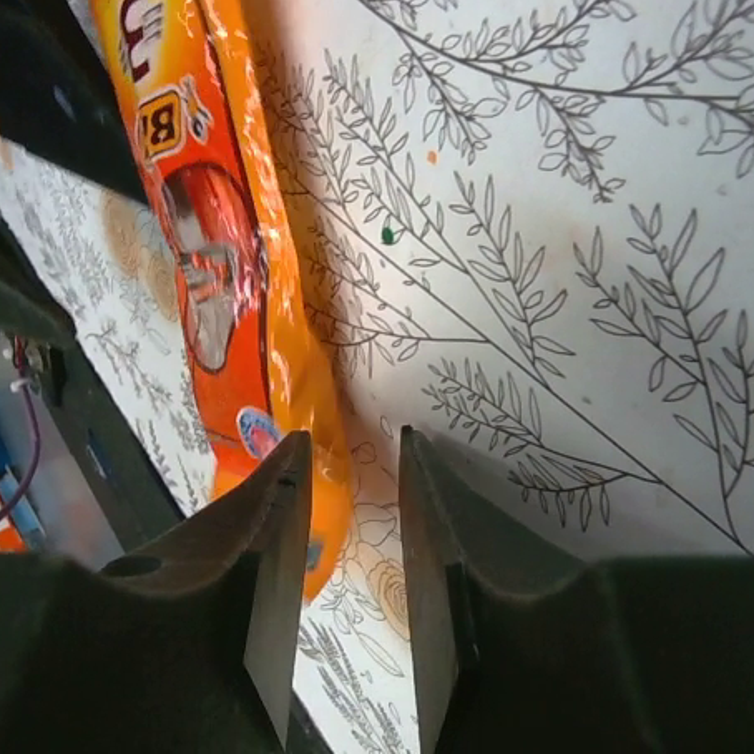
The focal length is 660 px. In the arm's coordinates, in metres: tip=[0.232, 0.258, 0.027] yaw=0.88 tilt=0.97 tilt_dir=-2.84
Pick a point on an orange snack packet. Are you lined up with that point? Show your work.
Orange snack packet: pixel (173, 35)
Going straight down, the gripper lands at: (401, 427)
Error right in the image ≈ -0.052 m
Error up in the image ≈ 0.087 m
Image right, in the arm's axes = (cos(yaw), sin(yaw)) = (cos(0.88), sin(0.88)) = (0.637, 0.771)
Image up, in the arm's axes = (-sin(yaw), cos(yaw)) = (-0.771, 0.637)
Move = error right * image right + error up * image up = -0.052 * (0.637, 0.771) + 0.087 * (-0.771, 0.637) = (-0.100, 0.015) m
New position = tip + move = (0.232, 0.258) + (-0.100, 0.015) = (0.132, 0.273) m
Length of the move = sqrt((-0.100)^2 + 0.015^2) = 0.101 m
Lined up (within 0.02 m)? 0.101 >= 0.02, so no
